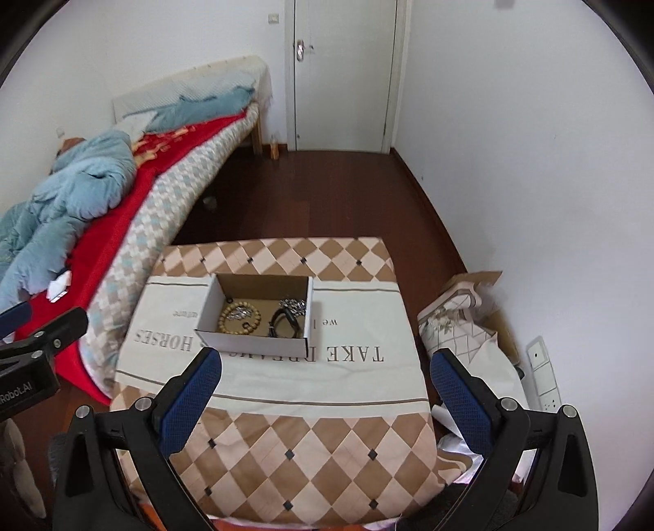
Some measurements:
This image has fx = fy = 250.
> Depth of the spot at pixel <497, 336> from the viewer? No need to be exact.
Approx. 0.71 m.
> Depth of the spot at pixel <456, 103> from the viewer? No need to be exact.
Approx. 0.92 m.
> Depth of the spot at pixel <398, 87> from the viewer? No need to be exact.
Approx. 1.61 m.
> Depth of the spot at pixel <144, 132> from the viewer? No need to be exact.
Approx. 1.38 m.
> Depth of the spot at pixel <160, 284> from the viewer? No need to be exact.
Approx. 0.49 m.
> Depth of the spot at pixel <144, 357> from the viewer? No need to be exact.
Approx. 0.37 m.
